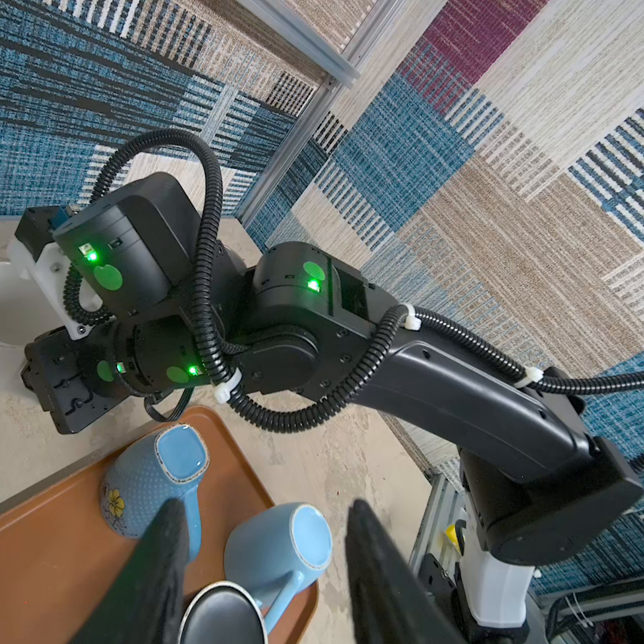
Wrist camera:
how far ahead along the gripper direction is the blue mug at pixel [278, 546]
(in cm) 15.9 centimetres.
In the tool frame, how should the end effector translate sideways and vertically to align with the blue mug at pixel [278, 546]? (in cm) 0.4 centimetres right / 26.2 centimetres down.
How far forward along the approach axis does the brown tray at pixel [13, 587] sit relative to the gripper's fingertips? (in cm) 10.9 centimetres.
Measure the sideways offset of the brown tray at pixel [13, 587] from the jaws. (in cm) 21.1 centimetres left.
